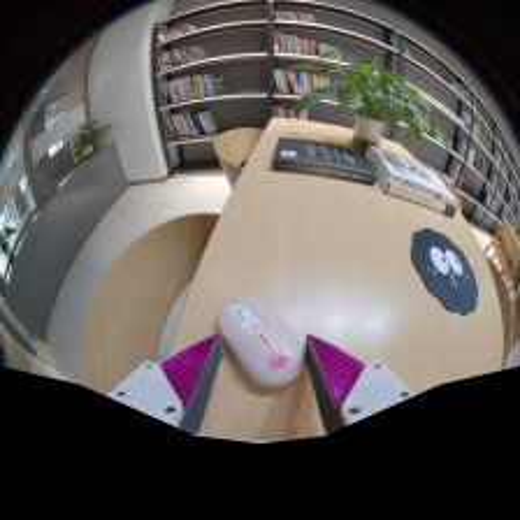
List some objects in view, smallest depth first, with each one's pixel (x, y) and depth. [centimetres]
1. wooden chair: [126, 316], 29.8 cm
2. white book: [398, 170], 37.5 cm
3. black book: [291, 154], 43.0 cm
4. wooden chair: [233, 149], 76.1 cm
5. white book: [205, 117], 157.3 cm

